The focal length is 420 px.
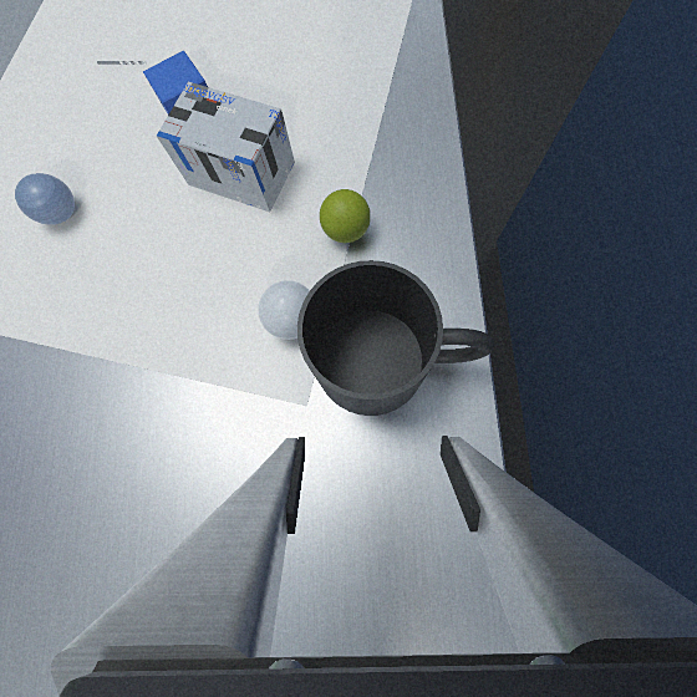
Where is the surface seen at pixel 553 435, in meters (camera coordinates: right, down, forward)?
(0.408, 0.172, 0.845)

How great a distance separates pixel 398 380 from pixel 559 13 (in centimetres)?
159.2

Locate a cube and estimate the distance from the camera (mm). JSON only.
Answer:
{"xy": [172, 79], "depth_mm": 348}

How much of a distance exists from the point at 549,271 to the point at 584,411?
0.902 ft

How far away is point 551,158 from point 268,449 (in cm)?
77.4

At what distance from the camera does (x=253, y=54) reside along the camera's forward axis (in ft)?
1.316

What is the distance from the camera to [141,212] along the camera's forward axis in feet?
1.188

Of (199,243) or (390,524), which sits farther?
(199,243)

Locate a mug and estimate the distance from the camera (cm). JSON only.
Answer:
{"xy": [377, 336], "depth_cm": 31.8}

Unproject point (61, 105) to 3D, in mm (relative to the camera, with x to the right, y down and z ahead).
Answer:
(-268, -227, 397)

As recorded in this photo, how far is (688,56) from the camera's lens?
1.499ft

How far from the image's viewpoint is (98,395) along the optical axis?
324 mm

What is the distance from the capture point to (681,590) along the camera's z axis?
512 millimetres

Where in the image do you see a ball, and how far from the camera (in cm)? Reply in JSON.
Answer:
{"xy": [281, 308], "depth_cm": 28.7}

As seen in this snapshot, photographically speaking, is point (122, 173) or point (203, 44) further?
point (203, 44)

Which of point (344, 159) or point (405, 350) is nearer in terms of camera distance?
point (405, 350)

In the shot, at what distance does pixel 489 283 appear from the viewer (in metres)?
1.098

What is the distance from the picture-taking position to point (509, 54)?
1287mm

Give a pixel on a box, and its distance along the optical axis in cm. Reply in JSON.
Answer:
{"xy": [228, 145], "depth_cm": 30.4}

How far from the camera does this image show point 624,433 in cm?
61.0

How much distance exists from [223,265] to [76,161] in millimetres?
177
